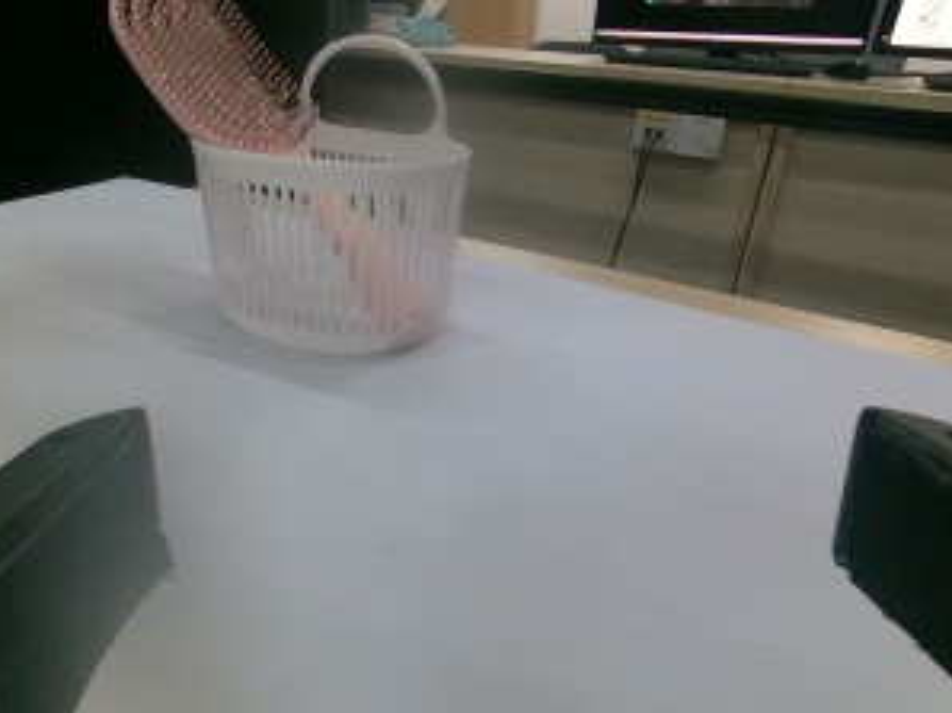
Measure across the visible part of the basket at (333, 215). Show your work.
Real size ~ 12.6 cm
Edge pixels: (207, 218), (466, 178)
Size in the image = sqrt((466 - 207)**2 + (218 - 178)**2) = 262 px
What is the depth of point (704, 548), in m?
0.23
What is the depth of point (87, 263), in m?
0.45
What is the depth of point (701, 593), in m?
0.21
